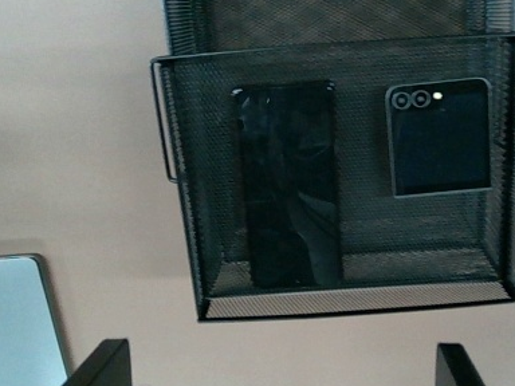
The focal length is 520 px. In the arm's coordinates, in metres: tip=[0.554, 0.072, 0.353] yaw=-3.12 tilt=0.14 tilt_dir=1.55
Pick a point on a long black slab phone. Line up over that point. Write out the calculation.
Long black slab phone: pixel (287, 185)
Where the gripper would land: (306, 174)
Error right in the picture ≈ -0.013 m
Error up in the picture ≈ -0.009 m
Picture right, in the arm's axes = (cos(yaw), sin(yaw)) = (cos(-3.12), sin(-3.12)) = (-1.000, -0.022)
Picture up, in the arm's axes = (-sin(yaw), cos(yaw)) = (0.022, -1.000)
Move = error right × picture right + error up × picture up = -0.013 × (-1.000, -0.022) + (-0.009) × (0.022, -1.000) = (0.013, 0.009) m
Target = tip + move = (0.554, 0.072) + (0.013, 0.009) = (0.567, 0.081) m
Distance to move = √(0.013² + 0.009²) = 0.016 m
Lined up already (within 0.02 m)? 0.016 < 0.02, so yes
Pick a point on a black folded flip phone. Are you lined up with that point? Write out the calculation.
Black folded flip phone: pixel (439, 138)
Where the gripper would land: (306, 174)
Error right in the picture ≈ 0.094 m
Error up in the picture ≈ 0.026 m
Picture right, in the arm's axes = (cos(yaw), sin(yaw)) = (cos(-3.12), sin(-3.12)) = (-1.000, -0.022)
Picture up, in the arm's axes = (-sin(yaw), cos(yaw)) = (0.022, -1.000)
Move = error right × picture right + error up × picture up = 0.094 × (-1.000, -0.022) + 0.026 × (0.022, -1.000) = (-0.093, -0.028) m
Target = tip + move = (0.554, 0.072) + (-0.093, -0.028) = (0.461, 0.044) m
Distance to move = √((-0.093)² + (-0.028)²) = 0.097 m
Lined up (within 0.02 m)? 0.097 ≥ 0.02, so no
